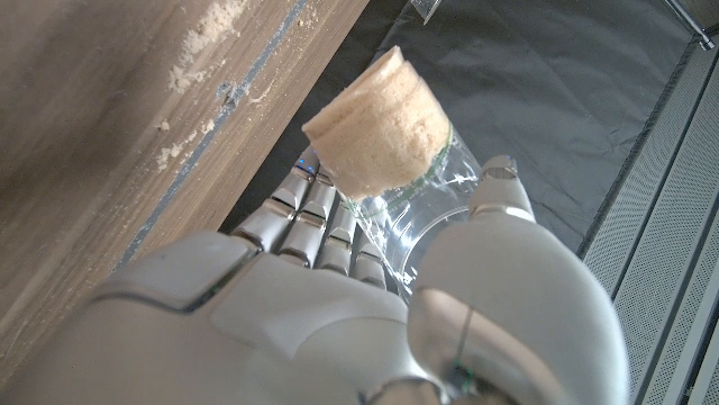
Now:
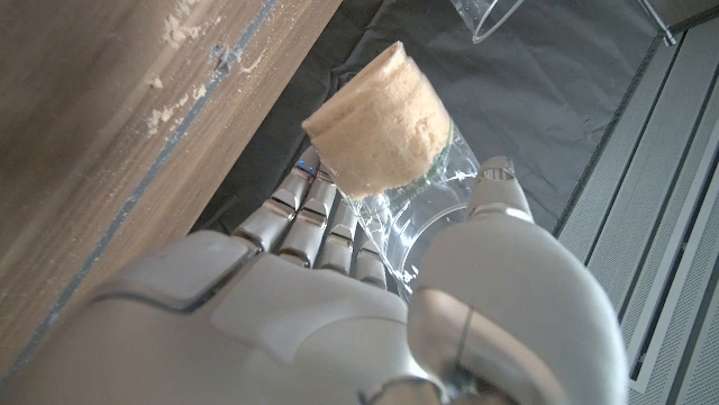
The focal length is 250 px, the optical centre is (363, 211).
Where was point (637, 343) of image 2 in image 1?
[681, 379]
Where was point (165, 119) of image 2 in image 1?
[175, 155]
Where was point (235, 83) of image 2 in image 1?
[244, 114]
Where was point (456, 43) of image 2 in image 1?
[469, 59]
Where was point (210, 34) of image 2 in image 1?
[216, 75]
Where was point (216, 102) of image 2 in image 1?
[225, 133]
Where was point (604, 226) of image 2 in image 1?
[639, 243]
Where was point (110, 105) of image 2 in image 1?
[119, 150]
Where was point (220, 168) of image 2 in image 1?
[234, 189]
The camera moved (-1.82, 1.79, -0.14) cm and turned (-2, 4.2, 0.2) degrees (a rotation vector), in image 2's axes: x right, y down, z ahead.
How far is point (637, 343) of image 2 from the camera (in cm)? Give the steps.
In image 1: (681, 379)
Lens distortion: small, but non-square pixels can throw off triangulation
Depth ≈ 102.5 cm
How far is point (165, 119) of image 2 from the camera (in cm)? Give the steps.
In image 1: (175, 155)
Lens distortion: small, but non-square pixels can throw off triangulation
Depth ≈ 21.3 cm
